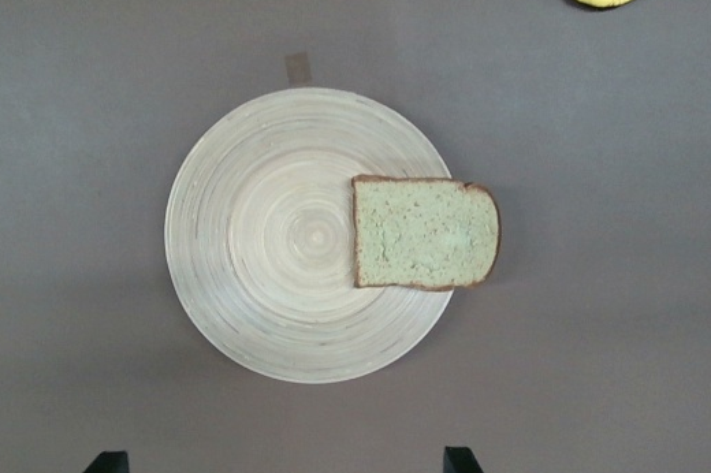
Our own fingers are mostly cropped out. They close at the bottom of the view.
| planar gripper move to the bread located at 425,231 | 4.3 in right, 2.3 in up. |
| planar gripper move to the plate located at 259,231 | 2.3 in left, 2.2 in up. |
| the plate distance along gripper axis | 16.0 in. |
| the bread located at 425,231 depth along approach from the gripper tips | 14.1 in. |
